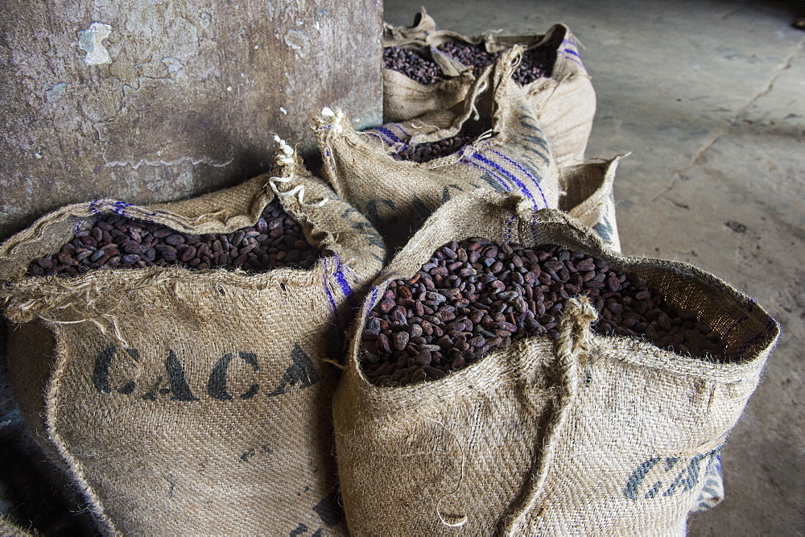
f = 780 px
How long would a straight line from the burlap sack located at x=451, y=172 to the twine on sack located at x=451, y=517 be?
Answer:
68.8cm
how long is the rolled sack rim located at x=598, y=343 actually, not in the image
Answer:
53.7cm
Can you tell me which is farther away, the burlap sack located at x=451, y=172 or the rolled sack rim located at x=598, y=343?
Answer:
the burlap sack
